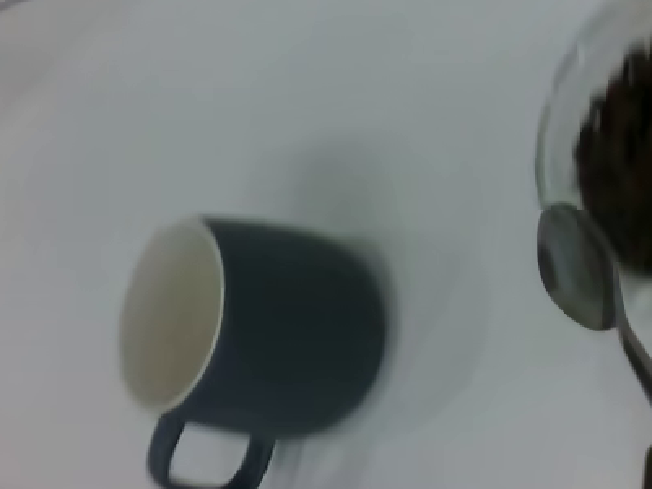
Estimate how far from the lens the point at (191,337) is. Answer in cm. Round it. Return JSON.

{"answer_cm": 39}

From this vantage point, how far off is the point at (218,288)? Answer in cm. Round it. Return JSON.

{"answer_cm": 38}

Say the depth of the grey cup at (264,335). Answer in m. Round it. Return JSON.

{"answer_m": 0.39}

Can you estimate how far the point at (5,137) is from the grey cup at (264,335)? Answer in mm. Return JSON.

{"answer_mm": 484}

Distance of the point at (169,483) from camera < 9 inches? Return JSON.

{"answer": false}

